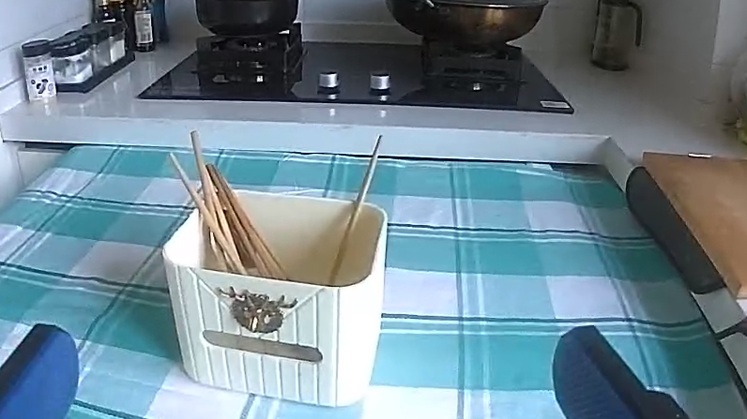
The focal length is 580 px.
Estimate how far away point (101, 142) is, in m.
0.93
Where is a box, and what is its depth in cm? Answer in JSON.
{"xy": [300, 339], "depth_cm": 41.4}
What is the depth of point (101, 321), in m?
0.53
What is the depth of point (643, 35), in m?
1.10
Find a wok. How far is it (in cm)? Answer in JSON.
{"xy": [466, 9], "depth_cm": 94.9}
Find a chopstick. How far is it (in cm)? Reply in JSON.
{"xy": [347, 238], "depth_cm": 49.8}
